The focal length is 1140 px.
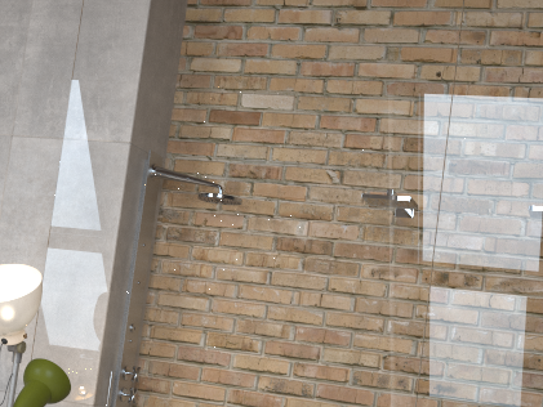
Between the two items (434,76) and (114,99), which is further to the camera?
(114,99)

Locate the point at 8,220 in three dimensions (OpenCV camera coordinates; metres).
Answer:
(-1.16, 0.07, 4.97)

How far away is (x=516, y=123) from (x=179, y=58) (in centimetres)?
121

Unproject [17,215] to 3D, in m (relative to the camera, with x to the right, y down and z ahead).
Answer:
(-1.12, 0.05, 4.97)

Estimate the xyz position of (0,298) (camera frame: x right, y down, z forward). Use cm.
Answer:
(-91, 32, 377)

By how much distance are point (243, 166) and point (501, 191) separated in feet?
2.89

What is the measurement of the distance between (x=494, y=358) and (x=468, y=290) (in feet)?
0.77

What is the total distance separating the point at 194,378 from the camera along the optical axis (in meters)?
3.96

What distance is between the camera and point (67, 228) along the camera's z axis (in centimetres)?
419

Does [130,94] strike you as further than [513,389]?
Yes

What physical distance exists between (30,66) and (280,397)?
2.08 metres

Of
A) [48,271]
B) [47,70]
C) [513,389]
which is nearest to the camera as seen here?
[513,389]

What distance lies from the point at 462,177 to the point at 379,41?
56cm

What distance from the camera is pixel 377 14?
402 cm

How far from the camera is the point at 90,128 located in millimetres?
4243

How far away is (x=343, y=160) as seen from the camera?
13.0 ft

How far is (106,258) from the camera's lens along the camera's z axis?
4132mm

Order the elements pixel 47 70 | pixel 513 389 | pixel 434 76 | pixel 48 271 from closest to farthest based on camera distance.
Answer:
1. pixel 513 389
2. pixel 434 76
3. pixel 48 271
4. pixel 47 70

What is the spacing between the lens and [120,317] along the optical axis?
4.08 m

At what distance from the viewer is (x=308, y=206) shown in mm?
3965

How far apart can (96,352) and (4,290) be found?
0.47m

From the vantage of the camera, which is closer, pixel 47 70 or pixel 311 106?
pixel 311 106

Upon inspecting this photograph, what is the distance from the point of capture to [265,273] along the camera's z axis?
156 inches
